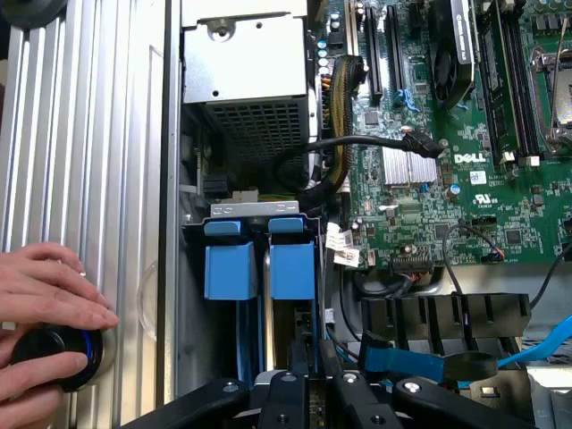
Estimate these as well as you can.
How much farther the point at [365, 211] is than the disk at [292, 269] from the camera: 0.140m.
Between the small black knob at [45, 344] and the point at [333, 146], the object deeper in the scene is the small black knob at [45, 344].
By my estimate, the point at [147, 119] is 0.368m from the camera.
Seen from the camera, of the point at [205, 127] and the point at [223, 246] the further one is the point at [205, 127].
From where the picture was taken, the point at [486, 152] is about 0.309m away.
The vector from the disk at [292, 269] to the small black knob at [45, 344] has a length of 0.235m.
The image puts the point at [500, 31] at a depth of 0.304m.
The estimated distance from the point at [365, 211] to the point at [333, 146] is 0.096m.
